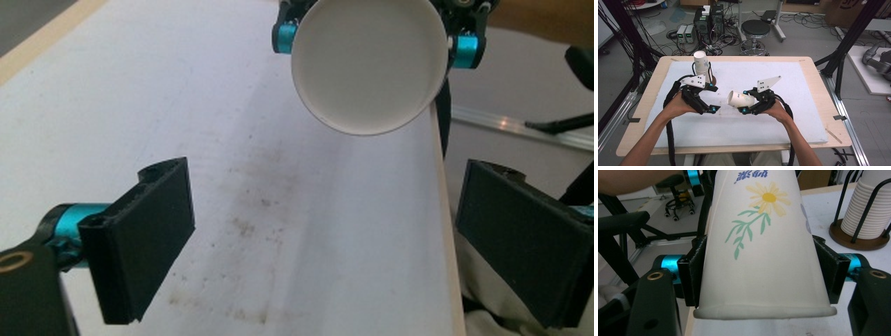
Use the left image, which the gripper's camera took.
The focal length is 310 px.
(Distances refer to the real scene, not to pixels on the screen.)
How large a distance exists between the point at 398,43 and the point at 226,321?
0.694 feet

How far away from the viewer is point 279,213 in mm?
276

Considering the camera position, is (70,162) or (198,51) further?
(198,51)

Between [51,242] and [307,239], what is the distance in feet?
0.69

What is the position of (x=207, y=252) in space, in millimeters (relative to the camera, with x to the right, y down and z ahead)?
(-75, 70, 250)

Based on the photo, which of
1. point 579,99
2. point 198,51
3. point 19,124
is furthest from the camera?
point 579,99

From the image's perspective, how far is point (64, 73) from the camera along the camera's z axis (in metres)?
0.37

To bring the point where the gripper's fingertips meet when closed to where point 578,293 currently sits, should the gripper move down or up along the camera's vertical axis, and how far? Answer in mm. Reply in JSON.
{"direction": "down", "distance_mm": 19}

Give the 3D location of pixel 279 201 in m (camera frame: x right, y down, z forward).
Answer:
(-0.016, 0.032, 0.282)

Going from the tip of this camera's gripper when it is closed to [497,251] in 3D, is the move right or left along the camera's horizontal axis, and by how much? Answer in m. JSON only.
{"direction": "right", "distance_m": 0.045}

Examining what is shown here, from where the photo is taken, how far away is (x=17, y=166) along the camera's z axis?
0.952ft

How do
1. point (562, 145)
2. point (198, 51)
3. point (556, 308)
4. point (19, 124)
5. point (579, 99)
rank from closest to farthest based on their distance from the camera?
point (556, 308) → point (19, 124) → point (198, 51) → point (562, 145) → point (579, 99)

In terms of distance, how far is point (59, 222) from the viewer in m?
0.07

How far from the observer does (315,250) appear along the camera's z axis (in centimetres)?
25.7

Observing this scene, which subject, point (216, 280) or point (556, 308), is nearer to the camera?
point (556, 308)

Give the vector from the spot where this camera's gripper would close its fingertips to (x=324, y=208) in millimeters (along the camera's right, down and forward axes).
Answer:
(15, 30, 168)

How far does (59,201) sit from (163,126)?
11.8 centimetres

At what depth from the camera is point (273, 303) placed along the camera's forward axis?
23.0cm

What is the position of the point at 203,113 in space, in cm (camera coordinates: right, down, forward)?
(-10.6, -6.1, 34.5)

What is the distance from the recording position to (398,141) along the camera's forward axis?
0.34 metres

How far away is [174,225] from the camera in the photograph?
0.09 m

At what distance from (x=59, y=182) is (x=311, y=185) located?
23.7 centimetres

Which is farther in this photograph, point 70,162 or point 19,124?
point 19,124

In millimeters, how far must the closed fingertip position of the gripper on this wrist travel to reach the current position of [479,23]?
126

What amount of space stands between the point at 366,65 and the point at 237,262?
0.18 meters

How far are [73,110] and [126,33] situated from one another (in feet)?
0.52

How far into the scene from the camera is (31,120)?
1.069 ft
